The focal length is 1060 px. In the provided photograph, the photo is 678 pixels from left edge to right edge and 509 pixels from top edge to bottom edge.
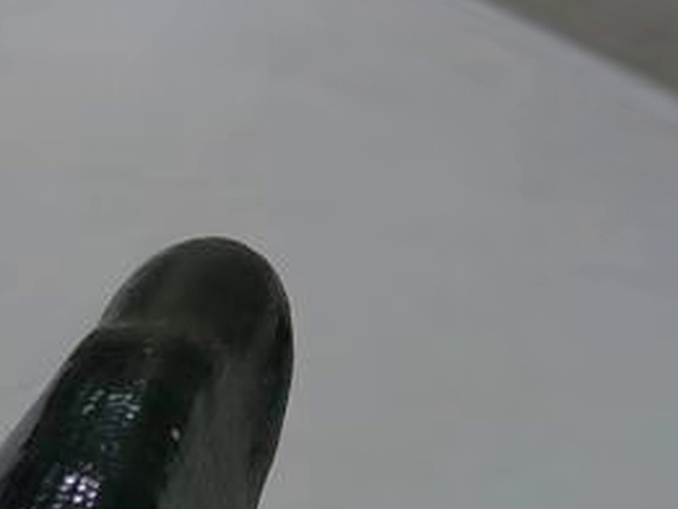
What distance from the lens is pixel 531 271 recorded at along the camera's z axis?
0.36 m

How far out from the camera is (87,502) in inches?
2.49

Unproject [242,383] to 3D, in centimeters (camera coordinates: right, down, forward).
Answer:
(-0.7, 1.0, 8.5)

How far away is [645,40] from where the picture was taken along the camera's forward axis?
2.688ft

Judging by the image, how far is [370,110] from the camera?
46.6 cm

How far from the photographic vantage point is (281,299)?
0.10 metres

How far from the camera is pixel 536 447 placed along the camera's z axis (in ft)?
0.91

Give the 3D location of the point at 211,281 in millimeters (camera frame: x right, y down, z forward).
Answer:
(-11, 2, 92)

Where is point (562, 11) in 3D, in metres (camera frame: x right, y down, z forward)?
(0.181, -0.196, 0.838)

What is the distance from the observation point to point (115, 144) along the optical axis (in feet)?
1.24

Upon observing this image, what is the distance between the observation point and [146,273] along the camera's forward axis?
9.6 centimetres

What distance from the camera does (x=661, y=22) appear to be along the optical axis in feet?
2.67
